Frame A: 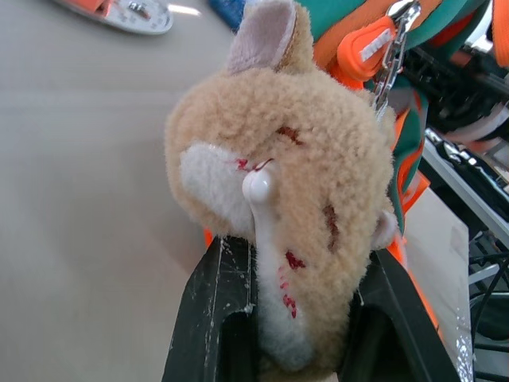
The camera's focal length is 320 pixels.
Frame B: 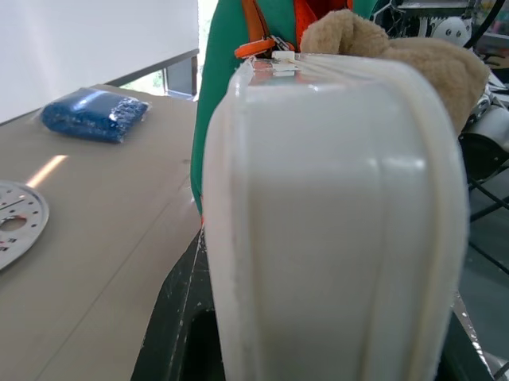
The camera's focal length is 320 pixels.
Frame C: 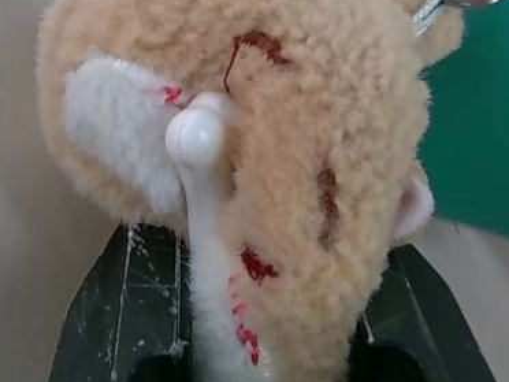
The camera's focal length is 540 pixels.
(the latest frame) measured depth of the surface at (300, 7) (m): 0.065
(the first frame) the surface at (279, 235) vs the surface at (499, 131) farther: surface at (499, 131)
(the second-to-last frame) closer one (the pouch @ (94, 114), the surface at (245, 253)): surface at (245, 253)
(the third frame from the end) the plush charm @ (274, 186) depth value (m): 0.062
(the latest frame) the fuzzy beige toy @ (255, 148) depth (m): 0.064
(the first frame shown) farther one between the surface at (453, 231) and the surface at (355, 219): surface at (453, 231)
